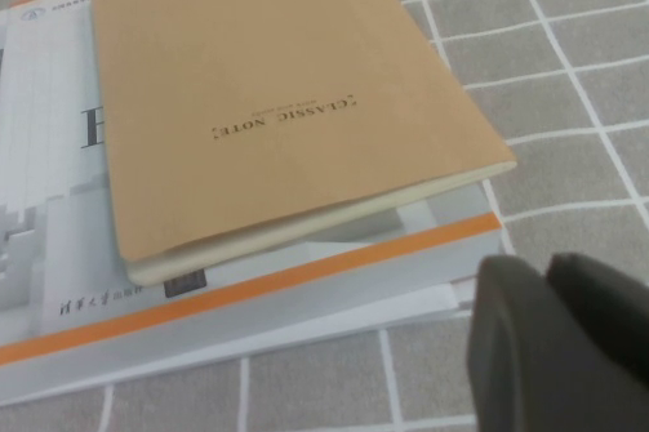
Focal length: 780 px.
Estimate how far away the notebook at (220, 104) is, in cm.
34.3
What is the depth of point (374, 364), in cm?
26.5
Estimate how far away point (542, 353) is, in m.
0.08
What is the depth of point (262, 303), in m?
0.28
